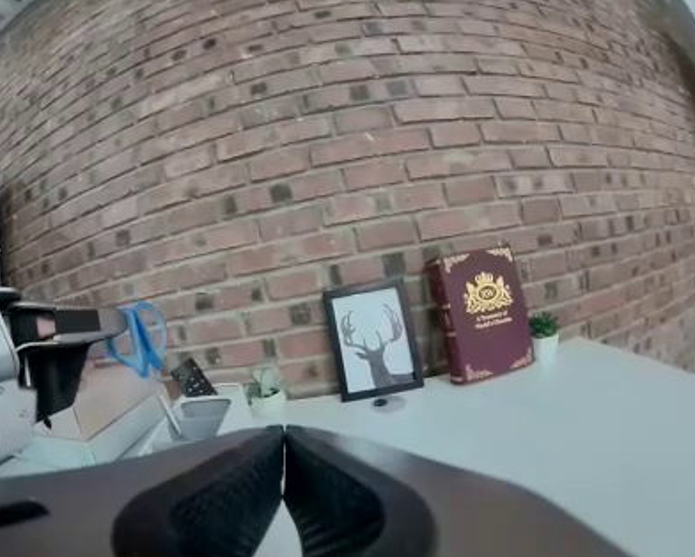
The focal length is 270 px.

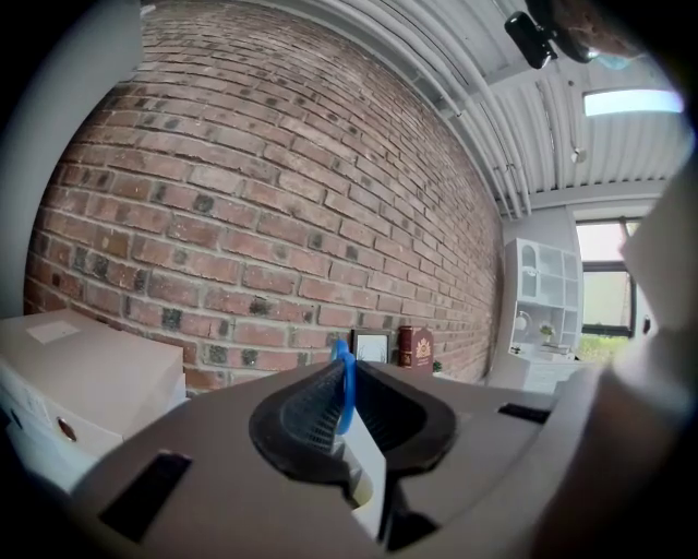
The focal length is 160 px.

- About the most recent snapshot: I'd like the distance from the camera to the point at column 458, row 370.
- ~0.921 metres.
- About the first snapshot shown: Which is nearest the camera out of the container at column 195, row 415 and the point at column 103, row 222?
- The container at column 195, row 415.
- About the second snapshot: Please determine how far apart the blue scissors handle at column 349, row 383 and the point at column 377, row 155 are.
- ~0.665 metres.
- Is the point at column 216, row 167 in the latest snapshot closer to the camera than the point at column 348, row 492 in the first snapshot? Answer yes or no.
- No.
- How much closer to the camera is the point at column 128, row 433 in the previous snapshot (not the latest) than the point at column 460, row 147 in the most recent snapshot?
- 0.778 metres.
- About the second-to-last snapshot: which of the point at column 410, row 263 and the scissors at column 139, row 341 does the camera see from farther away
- The point at column 410, row 263.
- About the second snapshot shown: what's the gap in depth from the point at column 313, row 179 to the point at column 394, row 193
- ~0.162 metres.
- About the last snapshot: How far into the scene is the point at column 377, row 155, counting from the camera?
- ~0.507 metres.
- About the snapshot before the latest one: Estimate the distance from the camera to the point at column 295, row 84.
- ~0.495 metres.
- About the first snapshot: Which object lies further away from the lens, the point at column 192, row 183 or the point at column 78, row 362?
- The point at column 192, row 183.
